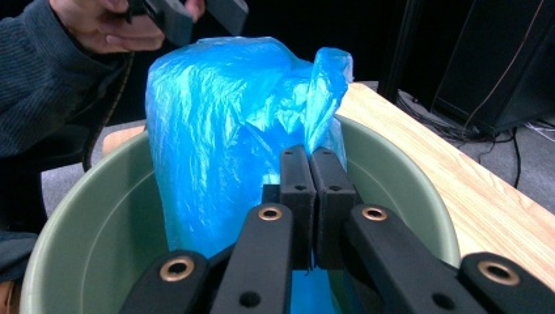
Tell me if point (x=303, y=119) is nearer to the camera than 80 millimetres. Reply YES or NO. NO.
Where in the image do you see the bin, and how far from the camera (in millimetres)? (x=393, y=170), 194 millimetres
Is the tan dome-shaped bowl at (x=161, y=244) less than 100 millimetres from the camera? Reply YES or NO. No tan dome-shaped bowl in this image.
